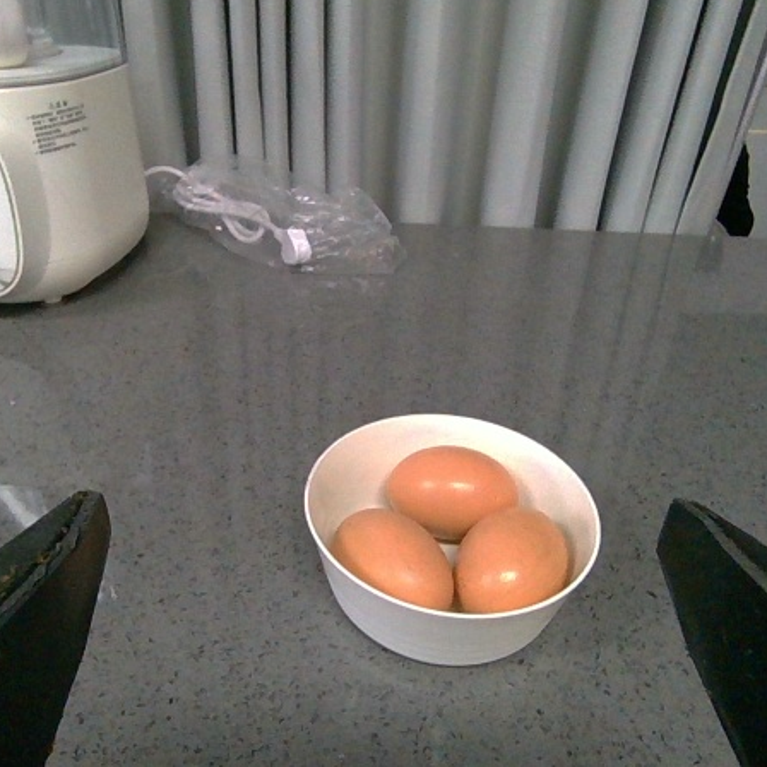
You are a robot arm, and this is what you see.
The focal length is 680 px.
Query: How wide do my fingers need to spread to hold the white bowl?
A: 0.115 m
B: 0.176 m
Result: A
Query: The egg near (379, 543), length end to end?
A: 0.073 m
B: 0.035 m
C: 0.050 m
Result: C
